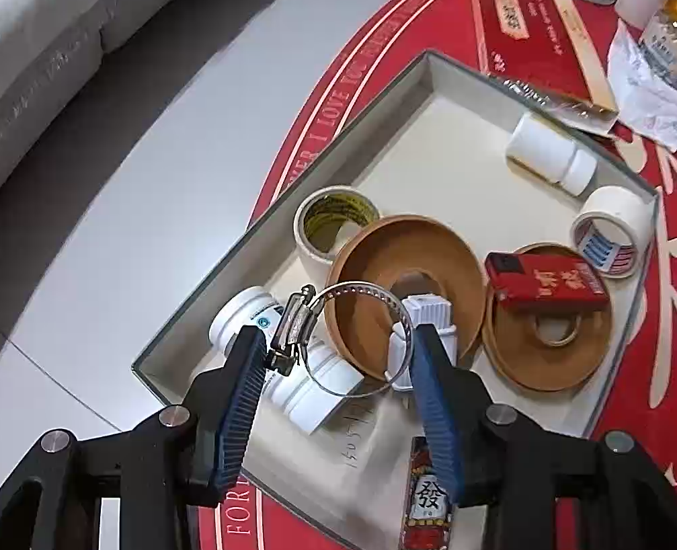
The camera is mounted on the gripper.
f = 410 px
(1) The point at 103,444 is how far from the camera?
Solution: About 7cm.
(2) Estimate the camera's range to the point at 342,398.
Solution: About 17cm.
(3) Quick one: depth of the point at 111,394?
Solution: About 61cm.
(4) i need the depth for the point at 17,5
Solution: About 41cm.
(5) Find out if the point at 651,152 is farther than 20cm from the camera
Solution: Yes.
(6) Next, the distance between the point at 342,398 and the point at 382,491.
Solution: About 6cm.
